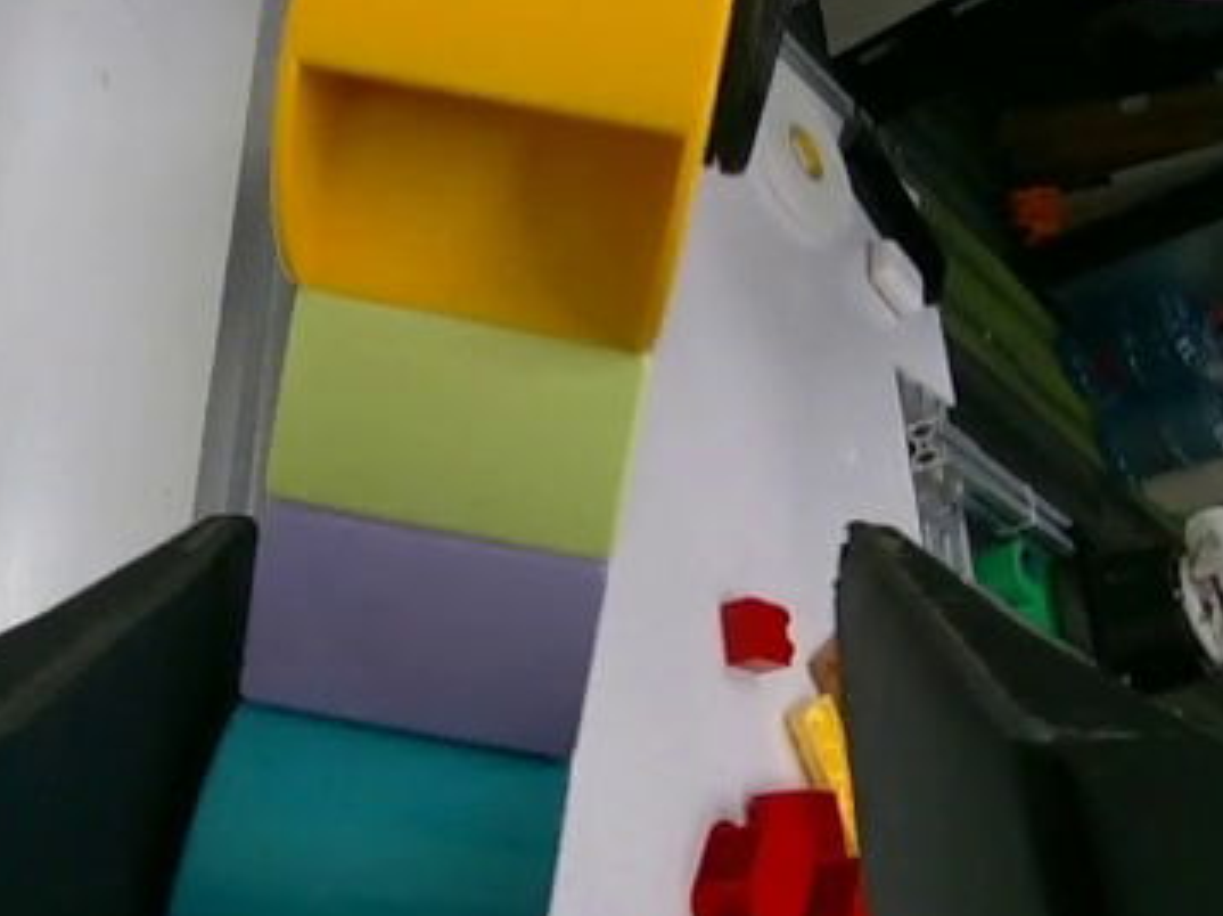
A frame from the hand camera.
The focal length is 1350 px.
1. Of the right or left border of the picture, which does the lime green brick @ (418, 418) sit away from? Answer in JSON.
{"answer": "right"}
2. Is the lime green brick @ (418, 418) lost if only the right half of the frame is kept? Answer in JSON.
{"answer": "yes"}
3. Gust hitting the purple brick @ (380, 623) on its outward-facing side: would it move right or left in the photo? Answer in JSON.
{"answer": "right"}
4. With y measured upward from the image's bottom edge, which of the purple brick @ (380, 623) or the lime green brick @ (418, 418) comes first when sorting by y descending? Answer in JSON.
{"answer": "the lime green brick"}
